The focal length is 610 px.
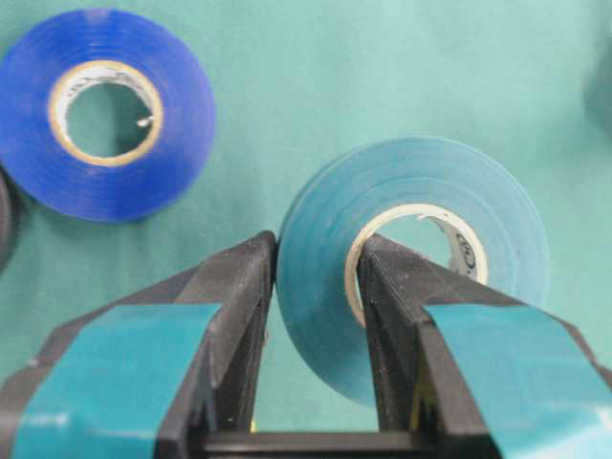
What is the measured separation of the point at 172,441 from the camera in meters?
0.066

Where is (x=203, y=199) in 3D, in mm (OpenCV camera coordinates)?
(-36, -10, 235)

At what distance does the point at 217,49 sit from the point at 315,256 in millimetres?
134

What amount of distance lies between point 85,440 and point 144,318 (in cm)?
2.6

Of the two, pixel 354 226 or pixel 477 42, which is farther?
pixel 477 42

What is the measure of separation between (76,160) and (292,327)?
11.2 centimetres

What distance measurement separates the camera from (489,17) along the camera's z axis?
274mm

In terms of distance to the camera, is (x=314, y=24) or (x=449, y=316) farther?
(x=314, y=24)

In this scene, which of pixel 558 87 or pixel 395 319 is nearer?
pixel 395 319

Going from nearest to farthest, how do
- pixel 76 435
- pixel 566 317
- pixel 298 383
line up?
pixel 76 435, pixel 298 383, pixel 566 317

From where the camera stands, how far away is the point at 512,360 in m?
0.074

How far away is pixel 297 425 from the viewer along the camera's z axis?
0.237 meters

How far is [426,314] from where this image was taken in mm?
87

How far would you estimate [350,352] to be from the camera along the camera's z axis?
140mm

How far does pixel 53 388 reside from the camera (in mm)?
71

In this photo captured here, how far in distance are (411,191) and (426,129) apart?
0.131 metres

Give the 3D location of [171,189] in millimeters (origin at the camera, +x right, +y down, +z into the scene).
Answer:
(-44, -13, 216)

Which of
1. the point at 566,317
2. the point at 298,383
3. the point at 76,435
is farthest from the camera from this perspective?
the point at 566,317

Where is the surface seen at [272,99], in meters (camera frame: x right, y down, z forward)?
(-0.010, -0.051, 0.246)

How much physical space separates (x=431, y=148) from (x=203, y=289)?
6.2 centimetres

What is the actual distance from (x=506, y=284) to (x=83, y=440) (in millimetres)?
104

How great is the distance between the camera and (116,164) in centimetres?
21.1

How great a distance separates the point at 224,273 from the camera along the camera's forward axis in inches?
4.78
